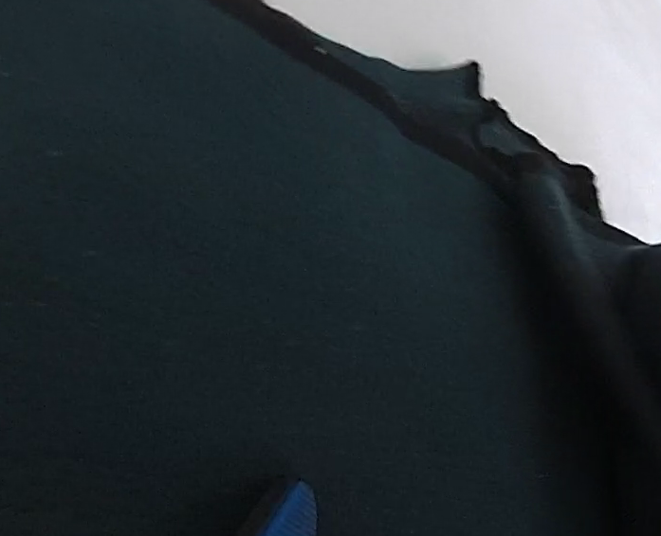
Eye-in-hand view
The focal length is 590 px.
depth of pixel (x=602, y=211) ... 0.26 m.
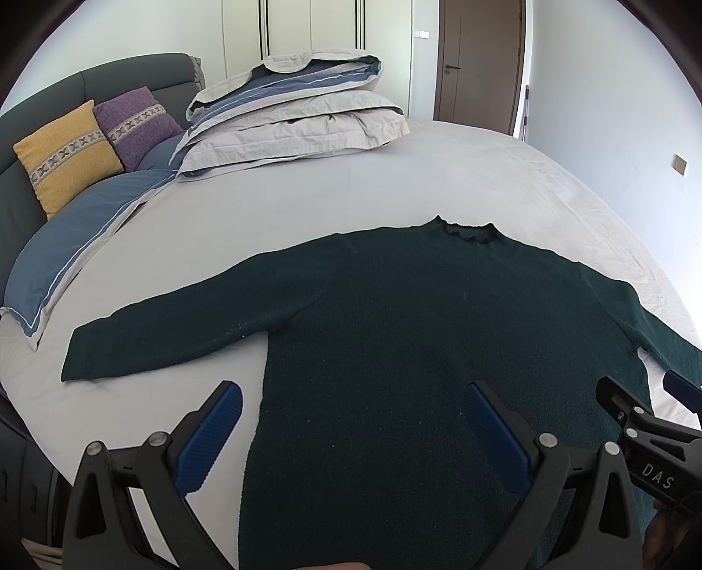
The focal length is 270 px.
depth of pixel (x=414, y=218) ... 0.41 m.
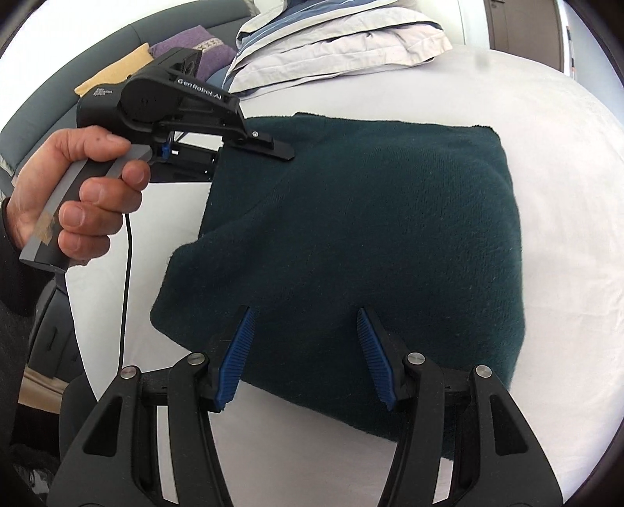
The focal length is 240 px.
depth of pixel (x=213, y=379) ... 0.07 m.
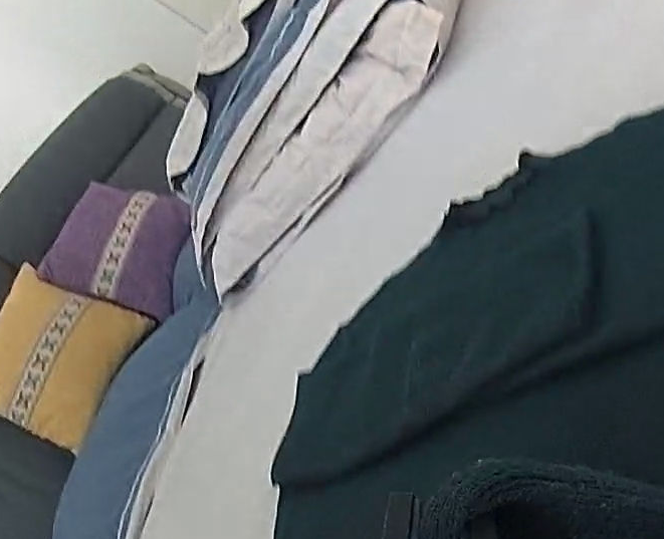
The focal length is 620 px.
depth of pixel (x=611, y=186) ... 0.47 m.
